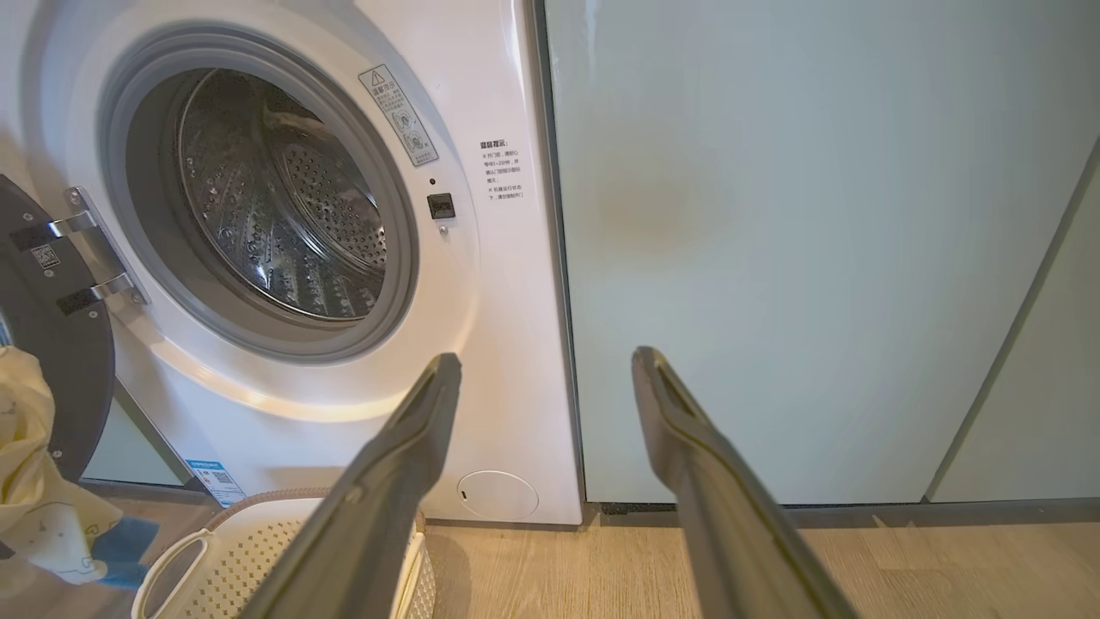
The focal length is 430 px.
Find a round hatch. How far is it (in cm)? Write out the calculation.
Pixel: (496, 494)
Opposite edges: (457, 493), (539, 499)
Size in pixels = √((539 - 457)² + (499 - 493)²) = 82 px
Actual size ≈ 11.2 cm
Depth = focal length × actual size / size in pixels = 430 × 11.2 / 82 = 58.7 cm
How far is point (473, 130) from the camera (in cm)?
33.3
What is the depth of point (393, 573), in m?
0.07
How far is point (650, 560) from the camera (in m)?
0.56
